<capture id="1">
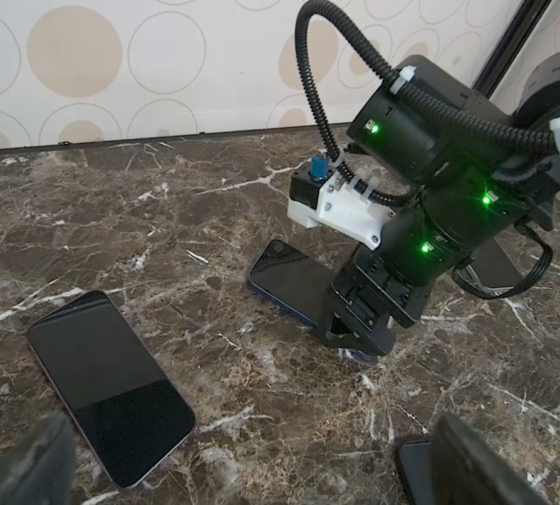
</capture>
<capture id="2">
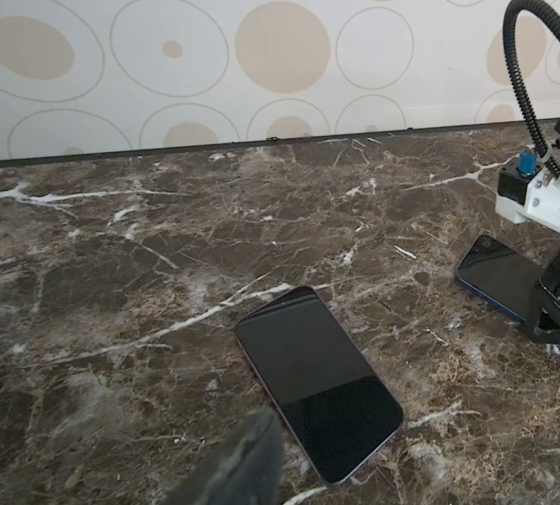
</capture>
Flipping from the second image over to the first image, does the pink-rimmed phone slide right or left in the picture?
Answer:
left
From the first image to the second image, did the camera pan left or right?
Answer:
left
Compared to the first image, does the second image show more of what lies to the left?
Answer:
yes
